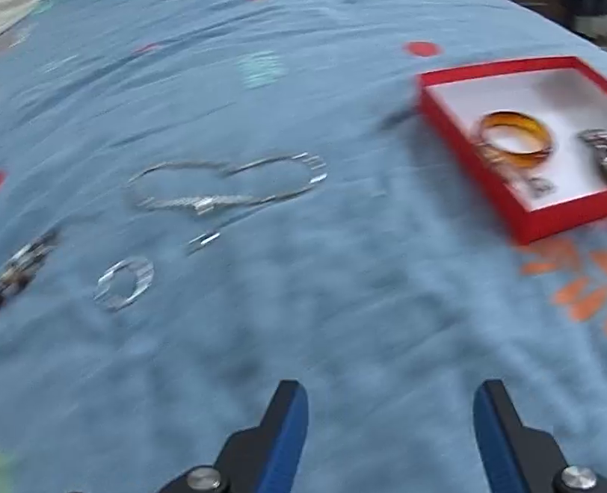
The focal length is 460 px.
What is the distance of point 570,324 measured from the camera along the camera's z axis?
0.841ft

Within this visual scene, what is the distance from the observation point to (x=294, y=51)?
0.559m

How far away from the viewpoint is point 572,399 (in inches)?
8.85

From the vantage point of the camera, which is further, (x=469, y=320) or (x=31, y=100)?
(x=31, y=100)

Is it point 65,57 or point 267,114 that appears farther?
point 65,57

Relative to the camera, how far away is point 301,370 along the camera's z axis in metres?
0.264

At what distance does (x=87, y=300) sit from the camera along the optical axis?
1.054ft

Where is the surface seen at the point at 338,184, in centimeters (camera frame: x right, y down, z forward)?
(2.7, -4.9, 36.4)

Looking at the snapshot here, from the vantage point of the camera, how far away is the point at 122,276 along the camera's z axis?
0.331m

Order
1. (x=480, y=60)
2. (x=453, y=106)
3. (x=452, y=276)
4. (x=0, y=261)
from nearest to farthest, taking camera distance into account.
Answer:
1. (x=452, y=276)
2. (x=0, y=261)
3. (x=453, y=106)
4. (x=480, y=60)

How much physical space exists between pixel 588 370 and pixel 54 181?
0.492 meters

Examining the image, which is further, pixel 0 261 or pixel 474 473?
pixel 0 261

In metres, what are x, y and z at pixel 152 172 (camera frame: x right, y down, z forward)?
(-0.141, -0.067, 0.404)

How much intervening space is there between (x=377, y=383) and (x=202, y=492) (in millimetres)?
191

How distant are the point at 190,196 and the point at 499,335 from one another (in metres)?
0.263

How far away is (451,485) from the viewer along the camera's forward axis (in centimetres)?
20.8

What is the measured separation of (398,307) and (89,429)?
21.6 cm

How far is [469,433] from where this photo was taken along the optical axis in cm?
22.4

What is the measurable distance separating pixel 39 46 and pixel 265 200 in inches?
31.46

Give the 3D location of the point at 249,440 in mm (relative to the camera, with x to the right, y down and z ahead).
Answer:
(-13, 41, 92)

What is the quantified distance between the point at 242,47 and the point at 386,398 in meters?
0.511

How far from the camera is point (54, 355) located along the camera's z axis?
0.964 feet

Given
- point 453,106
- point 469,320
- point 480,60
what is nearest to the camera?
point 469,320
